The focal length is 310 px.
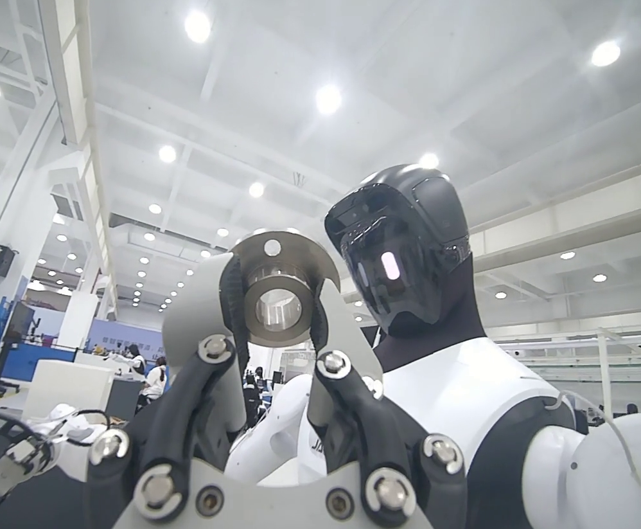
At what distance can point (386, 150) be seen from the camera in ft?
21.836

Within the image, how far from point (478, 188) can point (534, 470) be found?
25.855 ft

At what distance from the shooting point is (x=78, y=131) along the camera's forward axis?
200.98 inches

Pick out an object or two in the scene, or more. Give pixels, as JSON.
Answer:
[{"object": "flange", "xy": [275, 288]}]

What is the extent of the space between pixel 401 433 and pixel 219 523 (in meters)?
0.048

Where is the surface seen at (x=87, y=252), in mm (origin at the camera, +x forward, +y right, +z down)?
(6856, -5770, -346)

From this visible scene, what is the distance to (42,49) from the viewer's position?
4131 millimetres

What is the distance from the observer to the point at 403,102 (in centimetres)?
576.9

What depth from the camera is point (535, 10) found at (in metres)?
4.619

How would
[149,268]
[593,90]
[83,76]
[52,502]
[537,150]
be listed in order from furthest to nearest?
[149,268] → [537,150] → [593,90] → [83,76] → [52,502]

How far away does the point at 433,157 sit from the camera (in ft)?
22.377

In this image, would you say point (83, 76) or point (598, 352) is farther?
point (598, 352)

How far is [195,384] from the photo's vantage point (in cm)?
7.6

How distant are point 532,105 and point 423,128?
5.815 ft

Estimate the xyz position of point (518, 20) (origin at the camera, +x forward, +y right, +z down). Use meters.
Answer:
(4.724, 2.849, -3.506)

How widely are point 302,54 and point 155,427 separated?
6092 millimetres

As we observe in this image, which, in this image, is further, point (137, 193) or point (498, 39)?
point (137, 193)

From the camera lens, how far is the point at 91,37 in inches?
170.54
